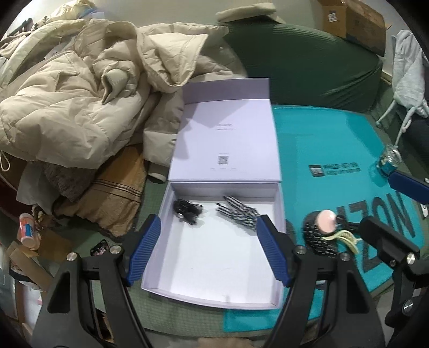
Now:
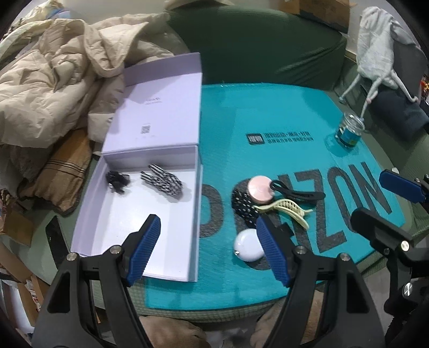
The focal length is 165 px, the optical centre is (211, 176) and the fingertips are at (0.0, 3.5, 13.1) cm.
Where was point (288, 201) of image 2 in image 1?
[346, 232]
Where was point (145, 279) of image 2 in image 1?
[226, 308]
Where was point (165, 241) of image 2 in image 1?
[246, 273]
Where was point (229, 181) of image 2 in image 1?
[300, 213]
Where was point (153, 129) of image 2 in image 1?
[231, 160]
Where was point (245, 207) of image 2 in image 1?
[316, 239]
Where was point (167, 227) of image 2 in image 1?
[249, 259]
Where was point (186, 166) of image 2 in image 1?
[263, 198]
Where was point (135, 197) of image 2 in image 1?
[209, 229]
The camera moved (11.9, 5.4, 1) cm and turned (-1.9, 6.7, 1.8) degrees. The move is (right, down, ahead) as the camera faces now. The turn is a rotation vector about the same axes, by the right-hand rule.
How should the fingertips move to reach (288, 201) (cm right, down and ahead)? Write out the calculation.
Same point in image 1: (346, 232)
Lens distortion: too large to triangulate
Depth by eye ~ 26.1 cm
Right of the camera ~ 13.5 cm
Down from the camera ~ 4.4 cm
From the fingertips = (right, down, depth) - fingertips = (13.5, 4.4, 26.1) - (0.0, 3.5, 13.1) = (13.5, 0.9, 13.0) cm
Between the fingers? no
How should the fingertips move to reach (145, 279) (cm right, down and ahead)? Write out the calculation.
Same point in image 1: (226, 308)
Lens distortion: too large to triangulate
Depth by eye ~ 22.8 cm
Right of the camera ~ -11.3 cm
Down from the camera ~ 17.7 cm
From the fingertips = (right, down, depth) - fingertips = (-11.3, 17.7, 22.8) - (0.0, 3.5, 13.1) = (-11.3, 14.2, 9.7) cm
Between the fingers? no
